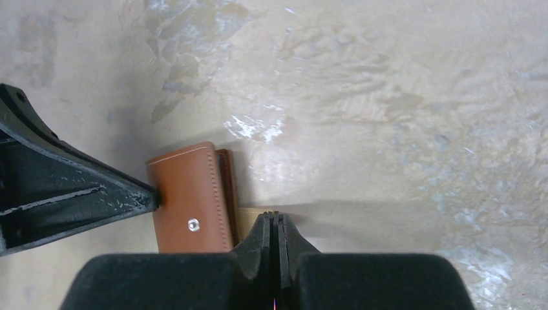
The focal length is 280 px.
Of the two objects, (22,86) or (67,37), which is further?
(22,86)

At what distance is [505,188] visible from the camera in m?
0.138

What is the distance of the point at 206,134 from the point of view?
21.0cm

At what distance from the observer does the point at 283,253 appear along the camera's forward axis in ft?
0.275

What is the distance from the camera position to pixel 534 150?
133mm

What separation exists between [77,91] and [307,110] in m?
0.238

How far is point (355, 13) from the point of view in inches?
6.52

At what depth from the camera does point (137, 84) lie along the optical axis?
239 mm

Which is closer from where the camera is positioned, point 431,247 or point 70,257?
point 431,247

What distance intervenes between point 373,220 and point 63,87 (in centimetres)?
31.8

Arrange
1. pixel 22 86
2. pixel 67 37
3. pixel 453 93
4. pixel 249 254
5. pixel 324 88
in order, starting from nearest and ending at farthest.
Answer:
pixel 249 254, pixel 453 93, pixel 324 88, pixel 67 37, pixel 22 86

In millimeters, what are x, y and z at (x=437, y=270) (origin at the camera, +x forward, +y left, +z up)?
(33, -19, -13)

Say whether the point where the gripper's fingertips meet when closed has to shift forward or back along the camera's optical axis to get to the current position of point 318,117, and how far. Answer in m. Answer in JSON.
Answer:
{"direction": "forward", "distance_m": 0.027}

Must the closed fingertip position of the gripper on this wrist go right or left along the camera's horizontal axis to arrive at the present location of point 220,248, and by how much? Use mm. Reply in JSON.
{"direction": "left", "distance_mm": 36}

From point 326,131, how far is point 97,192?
0.150m

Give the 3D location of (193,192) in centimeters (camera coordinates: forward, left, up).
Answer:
(18.6, 5.7, -2.2)

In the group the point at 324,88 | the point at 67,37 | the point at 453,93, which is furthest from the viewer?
the point at 67,37

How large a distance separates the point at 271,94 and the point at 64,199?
144 mm

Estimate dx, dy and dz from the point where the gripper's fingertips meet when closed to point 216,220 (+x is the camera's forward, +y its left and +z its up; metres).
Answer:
(0.031, 0.039, -0.013)

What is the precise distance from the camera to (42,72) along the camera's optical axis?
0.296 meters

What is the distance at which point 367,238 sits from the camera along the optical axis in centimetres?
16.5

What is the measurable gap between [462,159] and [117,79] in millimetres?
272

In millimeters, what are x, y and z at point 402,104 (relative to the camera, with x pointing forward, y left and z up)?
(156, -69, 31)

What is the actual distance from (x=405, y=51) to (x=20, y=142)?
225 millimetres

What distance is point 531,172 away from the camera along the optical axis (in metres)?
0.133

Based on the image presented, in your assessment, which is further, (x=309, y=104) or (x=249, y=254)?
(x=309, y=104)

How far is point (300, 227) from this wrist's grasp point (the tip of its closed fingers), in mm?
41
